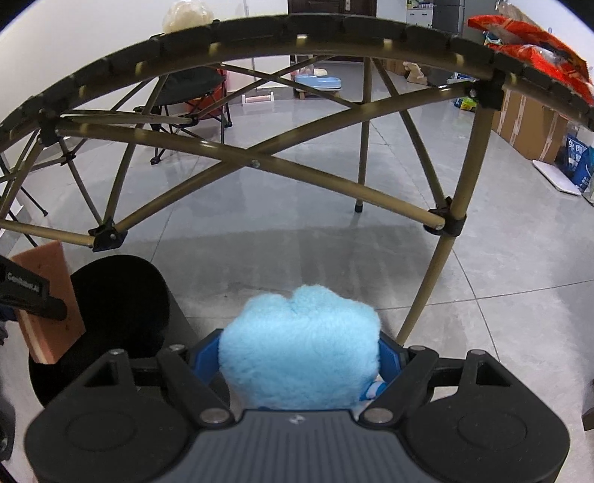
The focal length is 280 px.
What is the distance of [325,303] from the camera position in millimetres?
124

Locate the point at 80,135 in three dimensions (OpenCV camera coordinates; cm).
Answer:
(-19.0, -10.0, 17.7)

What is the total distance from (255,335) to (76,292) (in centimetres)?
34.6

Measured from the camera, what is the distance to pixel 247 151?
218mm

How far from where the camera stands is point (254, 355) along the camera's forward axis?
0.324 ft

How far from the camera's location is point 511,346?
17.85 inches

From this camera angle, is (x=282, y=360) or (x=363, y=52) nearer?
(x=282, y=360)

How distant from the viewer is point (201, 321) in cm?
54.5

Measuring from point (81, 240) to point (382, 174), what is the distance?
0.906 m

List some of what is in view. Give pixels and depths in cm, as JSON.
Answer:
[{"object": "black bin", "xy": [120, 297], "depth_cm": 34.9}, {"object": "fluffy blue plush", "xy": [299, 346], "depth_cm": 10.1}]

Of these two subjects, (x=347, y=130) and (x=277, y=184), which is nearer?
(x=277, y=184)

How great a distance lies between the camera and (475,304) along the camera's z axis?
544 millimetres

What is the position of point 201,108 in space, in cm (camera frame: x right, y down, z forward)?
(-50.9, -72.5, 131.3)

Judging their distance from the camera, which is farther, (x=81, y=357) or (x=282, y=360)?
(x=81, y=357)

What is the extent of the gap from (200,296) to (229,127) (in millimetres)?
1048

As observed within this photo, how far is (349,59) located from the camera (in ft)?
10.825

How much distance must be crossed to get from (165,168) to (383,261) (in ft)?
3.093

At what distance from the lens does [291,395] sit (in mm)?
94
